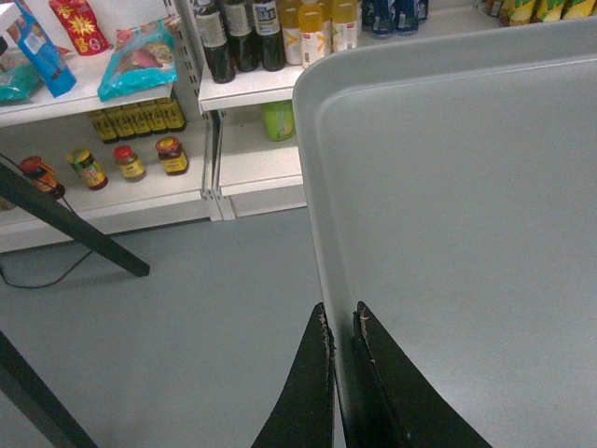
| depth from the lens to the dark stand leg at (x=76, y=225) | 0.894 meters |
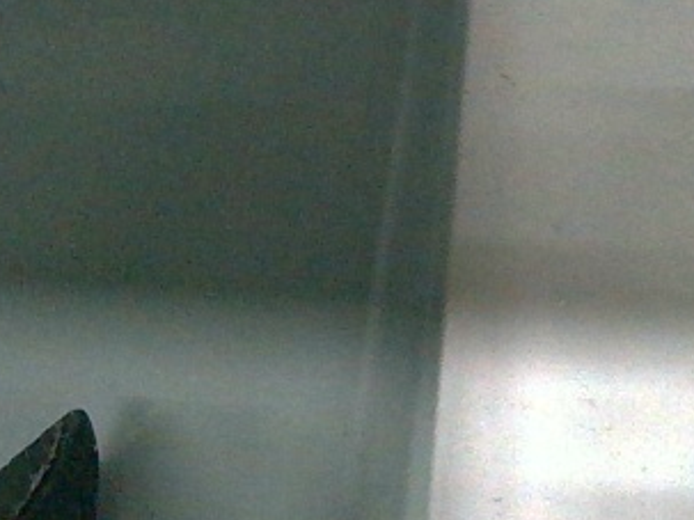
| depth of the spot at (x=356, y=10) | 0.142 meters |
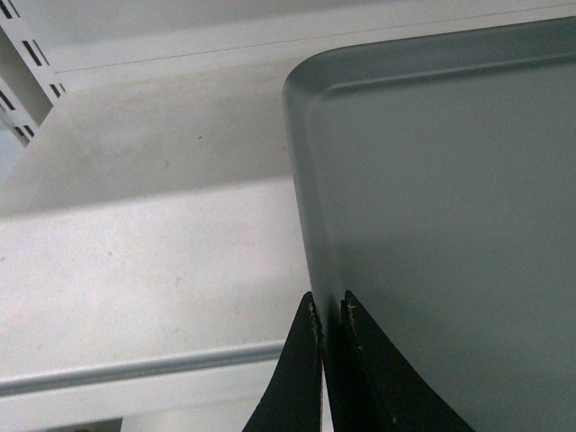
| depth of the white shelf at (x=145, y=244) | 0.266 meters |
